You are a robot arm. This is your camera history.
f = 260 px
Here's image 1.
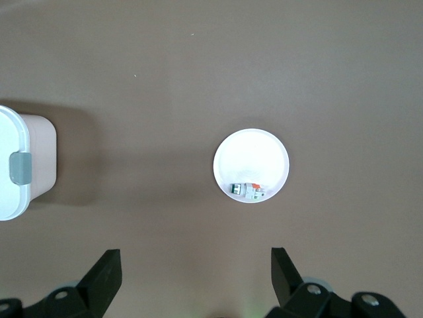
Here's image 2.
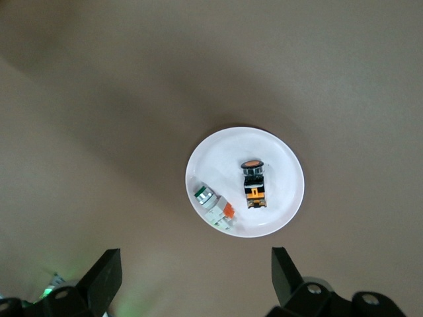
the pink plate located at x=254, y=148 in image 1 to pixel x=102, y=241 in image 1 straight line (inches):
18.8
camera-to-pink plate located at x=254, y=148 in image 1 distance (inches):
24.7
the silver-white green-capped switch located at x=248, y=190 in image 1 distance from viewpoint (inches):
24.3
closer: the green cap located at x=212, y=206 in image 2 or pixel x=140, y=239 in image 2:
green cap located at x=212, y=206 in image 2
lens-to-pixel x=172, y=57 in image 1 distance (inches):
23.8
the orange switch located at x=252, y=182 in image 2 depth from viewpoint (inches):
14.8
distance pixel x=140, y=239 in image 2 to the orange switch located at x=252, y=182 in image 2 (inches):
10.5
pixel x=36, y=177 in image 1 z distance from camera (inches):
21.8
